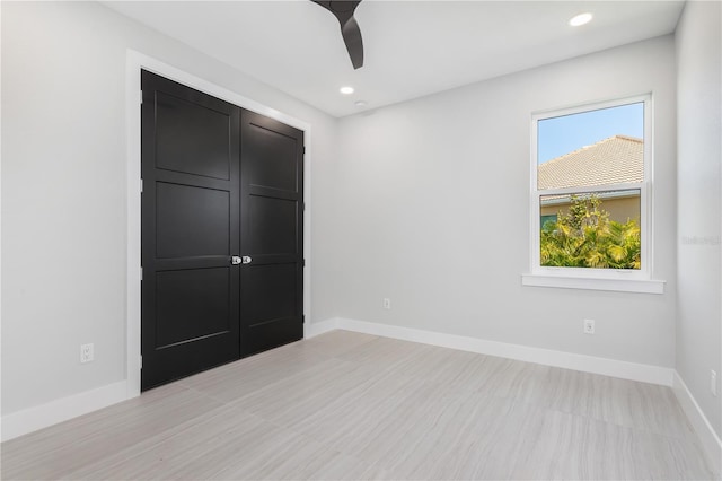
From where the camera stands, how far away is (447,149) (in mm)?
3689

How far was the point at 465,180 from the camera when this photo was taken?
3572 millimetres

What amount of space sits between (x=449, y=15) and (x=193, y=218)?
2.44 metres

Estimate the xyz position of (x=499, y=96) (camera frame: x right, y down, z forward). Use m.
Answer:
(1.32, -1.37, 3.39)

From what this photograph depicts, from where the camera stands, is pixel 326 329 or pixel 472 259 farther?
pixel 326 329

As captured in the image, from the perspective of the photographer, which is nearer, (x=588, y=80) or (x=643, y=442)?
(x=643, y=442)

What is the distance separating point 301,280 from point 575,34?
329 centimetres

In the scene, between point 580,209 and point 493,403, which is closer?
point 493,403

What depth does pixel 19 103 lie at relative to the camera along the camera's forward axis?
6.57ft

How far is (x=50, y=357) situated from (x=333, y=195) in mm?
3014

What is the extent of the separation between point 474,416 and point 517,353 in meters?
1.26

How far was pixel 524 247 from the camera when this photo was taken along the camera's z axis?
3.26m

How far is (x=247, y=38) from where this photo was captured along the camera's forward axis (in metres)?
2.75

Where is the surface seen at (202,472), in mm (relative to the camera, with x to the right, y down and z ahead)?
(-757, 1107, 1696)

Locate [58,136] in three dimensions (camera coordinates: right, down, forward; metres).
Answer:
(-1.83, -0.63, 2.15)

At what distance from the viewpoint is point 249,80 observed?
3.36m

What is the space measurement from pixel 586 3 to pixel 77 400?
4.15 m

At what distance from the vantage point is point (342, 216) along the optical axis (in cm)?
445

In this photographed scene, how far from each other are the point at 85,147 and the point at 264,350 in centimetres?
225

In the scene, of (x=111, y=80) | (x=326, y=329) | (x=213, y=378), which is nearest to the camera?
(x=111, y=80)

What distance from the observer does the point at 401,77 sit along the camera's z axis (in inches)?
133

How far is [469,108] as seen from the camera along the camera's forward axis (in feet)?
11.6

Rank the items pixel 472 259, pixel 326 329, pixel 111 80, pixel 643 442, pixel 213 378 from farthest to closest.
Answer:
pixel 326 329 > pixel 472 259 > pixel 213 378 > pixel 111 80 > pixel 643 442
